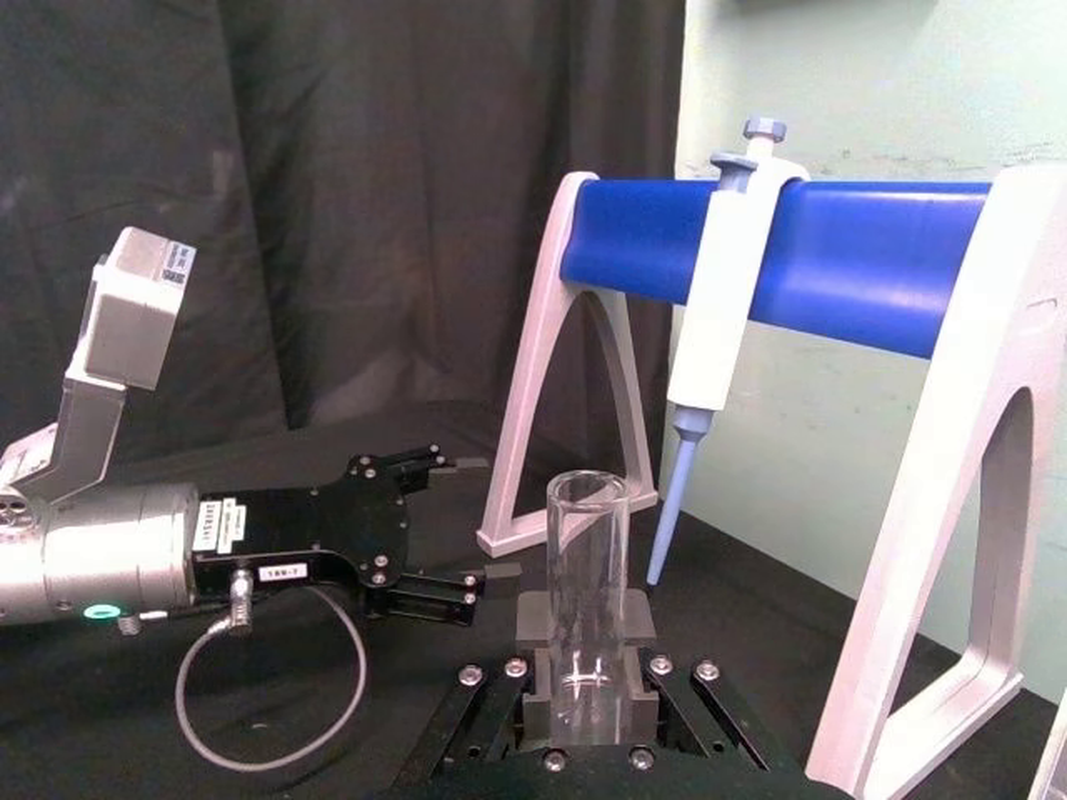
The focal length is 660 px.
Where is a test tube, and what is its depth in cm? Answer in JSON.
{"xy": [576, 700], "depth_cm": 13.9}
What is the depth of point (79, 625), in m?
0.41
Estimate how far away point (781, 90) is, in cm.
70.5
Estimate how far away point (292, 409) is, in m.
0.73
